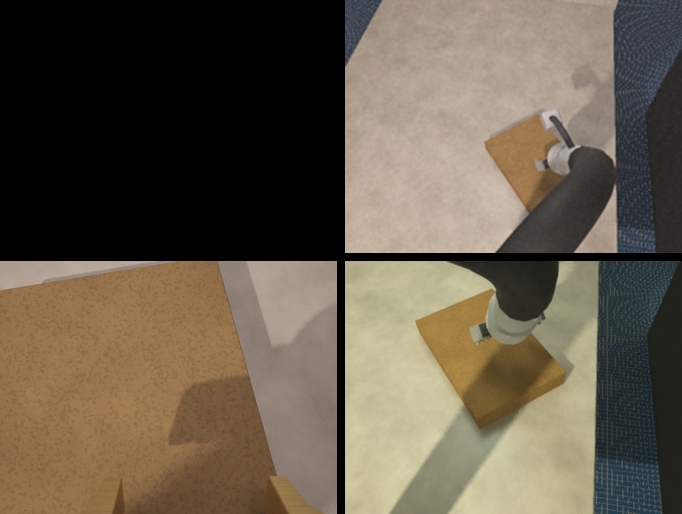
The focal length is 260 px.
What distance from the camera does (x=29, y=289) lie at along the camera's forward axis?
173mm

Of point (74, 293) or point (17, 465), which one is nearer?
point (17, 465)

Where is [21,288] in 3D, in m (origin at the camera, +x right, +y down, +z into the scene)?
(-0.099, -0.067, 0.173)

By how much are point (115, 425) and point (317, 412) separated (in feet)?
0.50

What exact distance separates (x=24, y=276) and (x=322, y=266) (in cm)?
25.5

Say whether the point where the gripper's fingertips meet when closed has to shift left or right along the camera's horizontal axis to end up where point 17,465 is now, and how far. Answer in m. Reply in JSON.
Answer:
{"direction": "left", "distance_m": 0.100}

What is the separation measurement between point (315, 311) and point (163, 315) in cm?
13.4

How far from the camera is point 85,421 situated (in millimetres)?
156

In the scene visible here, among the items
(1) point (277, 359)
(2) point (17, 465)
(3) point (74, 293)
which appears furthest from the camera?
(1) point (277, 359)

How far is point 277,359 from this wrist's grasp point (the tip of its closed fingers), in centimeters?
13.7

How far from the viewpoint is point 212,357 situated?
16.7cm

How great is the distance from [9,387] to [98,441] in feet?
0.21

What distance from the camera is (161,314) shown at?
0.17 metres

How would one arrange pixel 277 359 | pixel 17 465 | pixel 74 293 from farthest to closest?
pixel 277 359, pixel 74 293, pixel 17 465

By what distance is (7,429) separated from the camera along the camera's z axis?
6.06 inches

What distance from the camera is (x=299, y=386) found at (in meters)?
0.20

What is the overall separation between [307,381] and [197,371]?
0.10 meters

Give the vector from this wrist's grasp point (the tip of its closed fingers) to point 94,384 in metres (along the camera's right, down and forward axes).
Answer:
(-0.058, -0.049, 0.048)

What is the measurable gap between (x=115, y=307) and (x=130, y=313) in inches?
0.43

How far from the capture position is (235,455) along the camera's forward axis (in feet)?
0.51

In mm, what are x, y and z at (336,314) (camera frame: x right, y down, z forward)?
(140, -61, 215)

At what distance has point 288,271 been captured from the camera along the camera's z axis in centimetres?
22.2

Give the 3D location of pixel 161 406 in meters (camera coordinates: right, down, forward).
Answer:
(-0.004, 0.012, 0.159)

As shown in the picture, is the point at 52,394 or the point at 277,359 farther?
the point at 277,359

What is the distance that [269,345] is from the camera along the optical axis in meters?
0.21
